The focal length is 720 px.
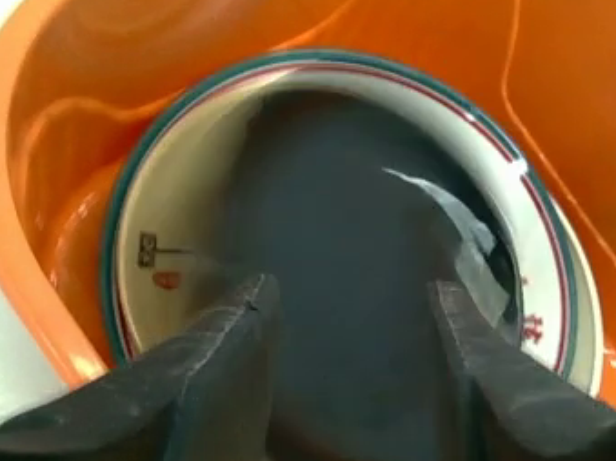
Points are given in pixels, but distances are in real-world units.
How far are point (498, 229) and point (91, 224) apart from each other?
0.556 ft

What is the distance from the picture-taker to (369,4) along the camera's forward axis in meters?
0.335

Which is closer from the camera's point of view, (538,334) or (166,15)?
(166,15)

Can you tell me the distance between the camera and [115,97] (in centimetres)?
25.1

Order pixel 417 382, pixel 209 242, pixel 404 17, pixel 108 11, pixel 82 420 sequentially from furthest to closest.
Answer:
pixel 404 17 → pixel 209 242 → pixel 417 382 → pixel 108 11 → pixel 82 420

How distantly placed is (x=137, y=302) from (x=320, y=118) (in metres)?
0.105

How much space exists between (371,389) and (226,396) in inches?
5.69

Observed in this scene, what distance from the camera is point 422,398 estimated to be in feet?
0.853

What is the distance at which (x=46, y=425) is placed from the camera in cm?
7.7

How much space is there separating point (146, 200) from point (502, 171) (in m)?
0.155

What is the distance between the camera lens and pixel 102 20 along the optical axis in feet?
0.680

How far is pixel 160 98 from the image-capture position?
0.928ft

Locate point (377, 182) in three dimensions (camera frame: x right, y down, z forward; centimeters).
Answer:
(2.9, -2.0, 29.8)

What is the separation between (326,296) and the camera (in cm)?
27.1

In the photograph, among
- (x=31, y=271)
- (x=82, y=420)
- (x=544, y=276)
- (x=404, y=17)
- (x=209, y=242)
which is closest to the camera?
(x=82, y=420)

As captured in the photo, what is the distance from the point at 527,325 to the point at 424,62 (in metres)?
0.151

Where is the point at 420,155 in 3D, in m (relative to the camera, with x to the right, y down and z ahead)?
(0.050, -0.033, 0.311)

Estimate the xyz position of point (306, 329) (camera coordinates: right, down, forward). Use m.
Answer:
(0.000, 0.036, 0.262)

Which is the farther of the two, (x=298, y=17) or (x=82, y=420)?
(x=298, y=17)

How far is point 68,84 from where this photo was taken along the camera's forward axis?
21.6 cm

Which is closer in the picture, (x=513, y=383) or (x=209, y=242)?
(x=513, y=383)

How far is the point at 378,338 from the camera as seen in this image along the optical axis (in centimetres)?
26.7

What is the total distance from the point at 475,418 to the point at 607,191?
11.06 inches
